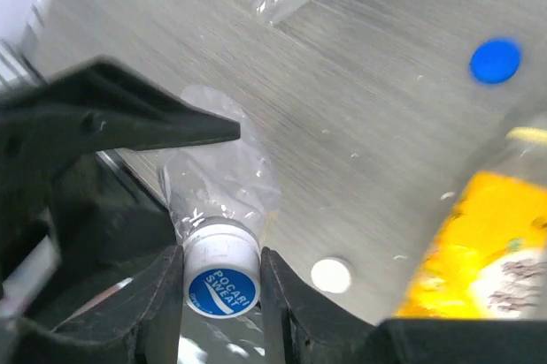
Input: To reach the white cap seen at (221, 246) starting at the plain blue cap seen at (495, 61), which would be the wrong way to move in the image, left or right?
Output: right
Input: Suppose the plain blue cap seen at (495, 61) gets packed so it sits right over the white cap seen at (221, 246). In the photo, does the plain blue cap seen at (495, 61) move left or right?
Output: left
